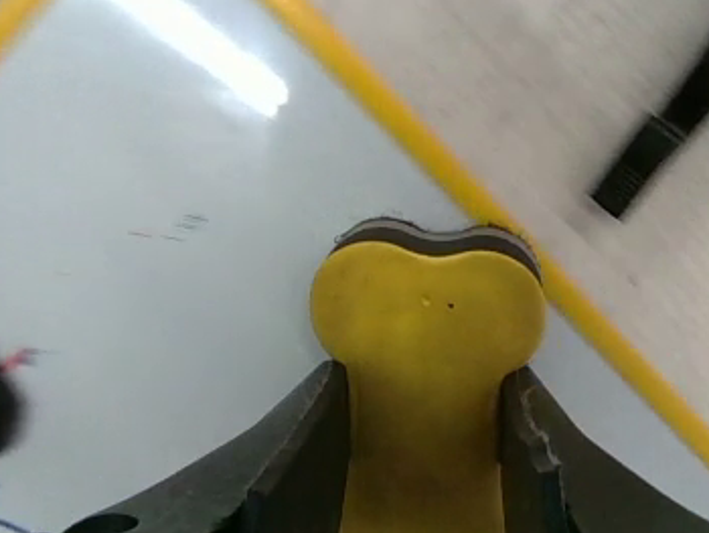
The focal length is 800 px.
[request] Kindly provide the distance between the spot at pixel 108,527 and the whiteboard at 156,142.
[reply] Roughly 8.4 cm.
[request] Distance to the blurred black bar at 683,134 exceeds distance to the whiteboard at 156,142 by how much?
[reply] It's 7.3 cm deeper.
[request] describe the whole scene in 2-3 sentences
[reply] A wrist camera looks down at a glossy white board with a yellow border, lying on a pale surface. Dark gripper fingers hold a yellow eraser with a dark layered pad near the board's edge. There are a few small marks on the board, a bright light reflection at the top left, and a blurry black strip-like object off the board at the upper right.
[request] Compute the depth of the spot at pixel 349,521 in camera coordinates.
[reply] It's about 14.8 cm away.
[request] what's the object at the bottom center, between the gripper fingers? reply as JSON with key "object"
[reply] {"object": "yellow whiteboard eraser"}
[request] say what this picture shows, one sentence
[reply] A gripper holds a yellow eraser against a whiteboard with a yellow frame.
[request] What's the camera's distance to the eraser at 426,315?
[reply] Roughly 13.3 cm from the viewpoint.
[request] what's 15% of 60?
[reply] It's 9
